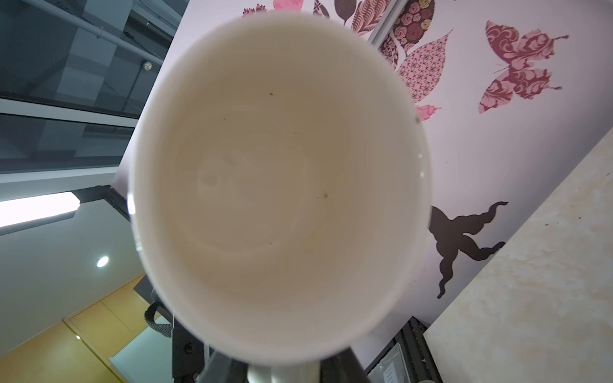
1. For this image, determine the depth of the surface at <550, 147>. In m, please. Number only.
0.57
2. Which of the two, the surface at <34, 20> or the surface at <134, 154>, is further from the camera?
surface at <34, 20>
3. Check whether the distance from the camera to the surface at <451, 103> exceeds 0.3 m. Write 1 for yes and 0 for no.
1
4. What distance is the surface at <6, 125> from the camera at, in m? Number only.
1.73
5. How far back from the lens is the surface at <296, 382>, in m? Number only.
0.07
6. From the viewpoint of this shot, is the surface at <435, 11> under 1 m away? Write 1 for yes and 0 for no.
1
